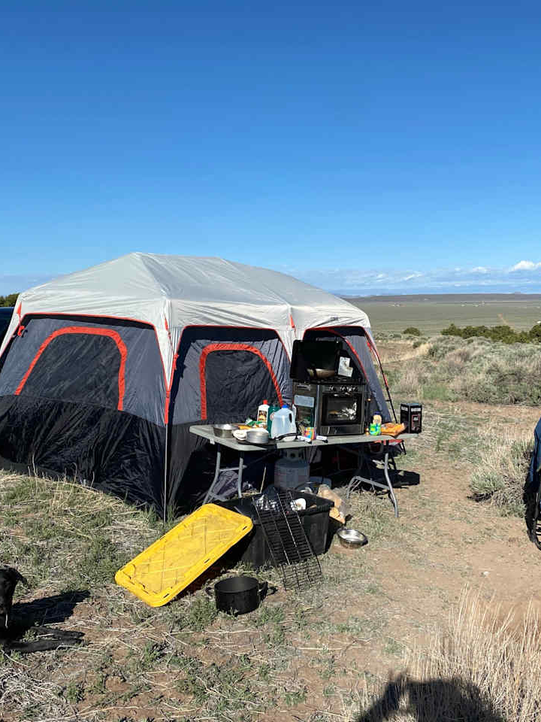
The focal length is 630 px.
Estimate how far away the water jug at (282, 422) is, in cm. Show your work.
Edges: (282, 406), (282, 438)
Physical span ≈ 31.7 cm
Span in the image = 438 - 406 = 32 px
Distance = focal length × physical span / span in the image = 630 × 31.7 / 32 = 624.1 cm
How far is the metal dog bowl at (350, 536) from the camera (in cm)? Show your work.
Edges: (336, 534), (368, 541)
Physical span ≈ 30.0 cm
Span in the image = √((368 - 336)² + (541 - 534)²) = 33 px
Distance = focal length × physical span / span in the image = 630 × 30.0 / 33 = 572.7 cm
